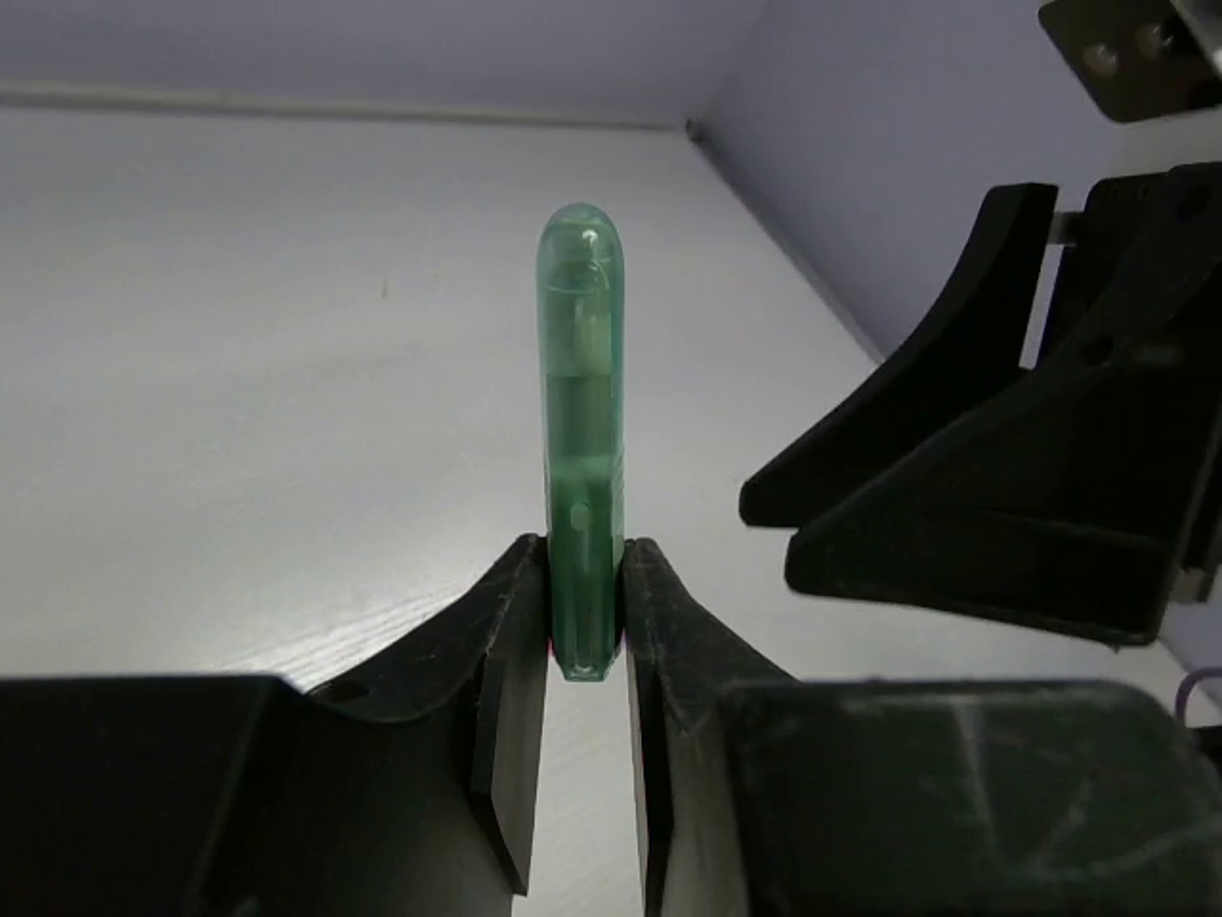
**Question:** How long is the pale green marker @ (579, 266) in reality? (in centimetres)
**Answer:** Approx. 7.4 cm.

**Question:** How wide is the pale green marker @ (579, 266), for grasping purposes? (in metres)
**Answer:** Approx. 0.011 m.

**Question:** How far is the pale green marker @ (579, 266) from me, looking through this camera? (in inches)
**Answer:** Approx. 4.0 in.

